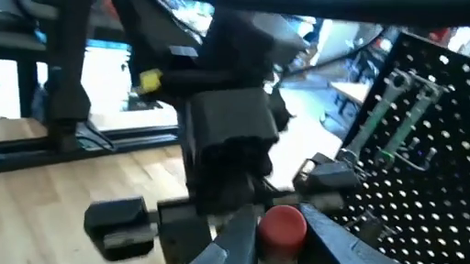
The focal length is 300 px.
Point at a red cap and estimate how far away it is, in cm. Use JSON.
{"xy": [282, 225], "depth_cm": 8.5}
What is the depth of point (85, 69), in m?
0.53
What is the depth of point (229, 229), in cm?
8.2
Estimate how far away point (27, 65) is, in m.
0.84
